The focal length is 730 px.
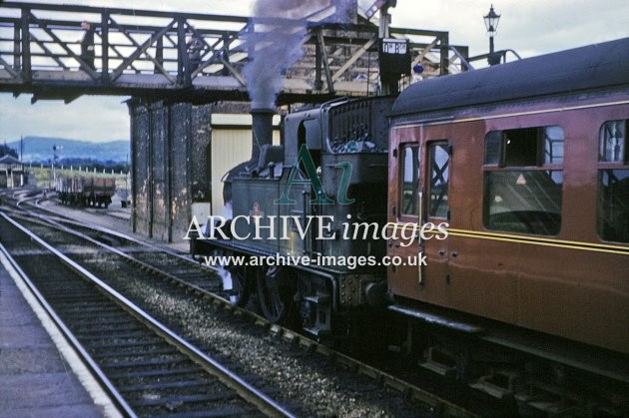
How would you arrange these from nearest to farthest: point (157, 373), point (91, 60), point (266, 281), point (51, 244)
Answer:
1. point (157, 373)
2. point (266, 281)
3. point (91, 60)
4. point (51, 244)

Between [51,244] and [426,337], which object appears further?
[51,244]

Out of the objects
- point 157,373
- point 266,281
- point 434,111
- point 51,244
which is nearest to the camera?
point 434,111

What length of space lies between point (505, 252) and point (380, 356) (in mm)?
3526

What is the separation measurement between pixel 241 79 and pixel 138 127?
34.4 feet

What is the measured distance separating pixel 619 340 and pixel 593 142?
137cm

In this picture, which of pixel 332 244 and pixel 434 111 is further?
pixel 332 244

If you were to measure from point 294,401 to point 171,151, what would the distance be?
55.4 ft

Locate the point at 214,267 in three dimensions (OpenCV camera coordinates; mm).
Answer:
(-2132, 1252, 15539)

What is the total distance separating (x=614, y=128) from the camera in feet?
16.3

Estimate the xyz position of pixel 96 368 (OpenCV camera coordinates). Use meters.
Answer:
(-2.38, 1.74, 7.96)

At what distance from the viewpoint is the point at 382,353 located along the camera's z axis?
9.09 meters

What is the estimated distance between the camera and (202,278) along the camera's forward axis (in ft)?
49.8

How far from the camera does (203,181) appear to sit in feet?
71.6

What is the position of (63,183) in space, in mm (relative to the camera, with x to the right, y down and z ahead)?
(-18791, -1943, 54719)

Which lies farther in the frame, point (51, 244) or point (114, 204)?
point (114, 204)

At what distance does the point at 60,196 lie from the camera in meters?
57.7

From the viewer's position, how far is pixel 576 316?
5160 millimetres

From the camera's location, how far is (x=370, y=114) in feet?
27.3

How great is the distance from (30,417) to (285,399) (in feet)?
7.69

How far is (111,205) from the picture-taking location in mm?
53438

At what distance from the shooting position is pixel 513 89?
5809 mm

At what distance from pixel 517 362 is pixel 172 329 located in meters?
5.63
